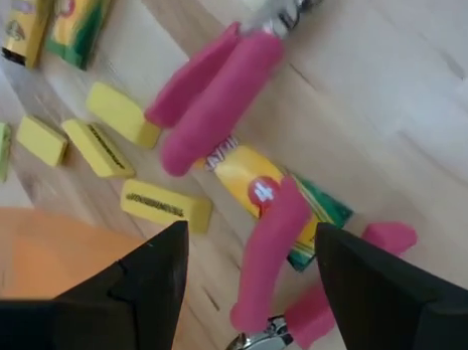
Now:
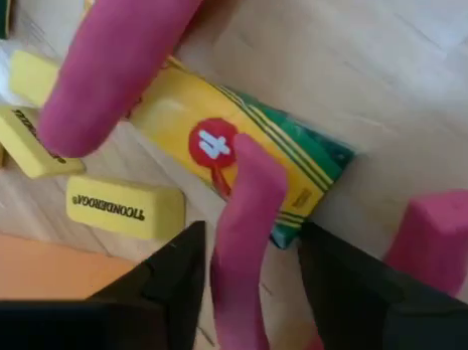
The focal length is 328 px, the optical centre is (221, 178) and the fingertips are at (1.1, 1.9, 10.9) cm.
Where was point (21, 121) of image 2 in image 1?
[93, 133]
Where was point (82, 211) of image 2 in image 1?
[134, 205]
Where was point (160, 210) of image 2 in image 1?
[194, 212]
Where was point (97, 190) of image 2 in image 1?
[149, 192]
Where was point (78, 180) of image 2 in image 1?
[133, 182]
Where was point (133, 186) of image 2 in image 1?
[178, 193]
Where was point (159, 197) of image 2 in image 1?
[195, 203]
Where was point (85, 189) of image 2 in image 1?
[138, 190]
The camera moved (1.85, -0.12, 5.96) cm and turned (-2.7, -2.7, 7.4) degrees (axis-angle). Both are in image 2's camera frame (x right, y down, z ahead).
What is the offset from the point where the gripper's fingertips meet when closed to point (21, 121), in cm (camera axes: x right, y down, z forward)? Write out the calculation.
Match in image 1: (93, 133)
Lens distortion: small
With the camera's turn undone = (93, 133) rotated by (2.7, 2.7, -7.4) degrees = (104, 134)
Shift in x = 104 − 21 = 83 px
Pixels from centre = 104 − 221 = -117 px
Depth = (focal length × move right − pixels from centre × move ahead) / shift = (328 × 1.85 − (-117) × 5.96) / 83 = (606.8 − (-697.32)) / 83 = 1304.12 / 83 = 15.7 cm
Right of the camera = (x − centre x) × depth / focal length = (21 − 221) × 15.7 / 328 = -9.6 cm
Down from the camera = (y − centre y) × depth / focal length = (121 − 178) × 15.7 / 328 = -2.7 cm
From the fingertips = (right, down, depth) − fingertips = (-9.6, -2.7, 15.7) − (1.1, 1.9, 10.9) = (-10.7, -4.6, 4.8) cm
Between the fingers? no
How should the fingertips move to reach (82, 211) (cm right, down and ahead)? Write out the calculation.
Match in image 1: (134, 205)
Lens distortion: small
With the camera's turn undone = (134, 205) rotated by (2.7, 2.7, -7.4) degrees = (154, 199)
Shift in x = 154 − 82 = 72 px
Pixels from centre = 154 − 221 = -67 px
Depth = (focal length × move right − pixels from centre × move ahead) / shift = (328 × 1.85 − (-67) × 5.96) / 72 = (606.8 − (-399.32)) / 72 = 1006.12 / 72 = 14.0 cm
Right of the camera = (x − centre x) × depth / focal length = (82 − 221) × 14.0 / 328 = -5.9 cm
Down from the camera = (y − centre y) × depth / focal length = (211 − 178) × 14.0 / 328 = 1.4 cm
From the fingertips = (right, down, depth) − fingertips = (-5.9, 1.4, 14.0) − (1.1, 1.9, 10.9) = (-7.0, -0.5, 3.1) cm
Between the fingers? no
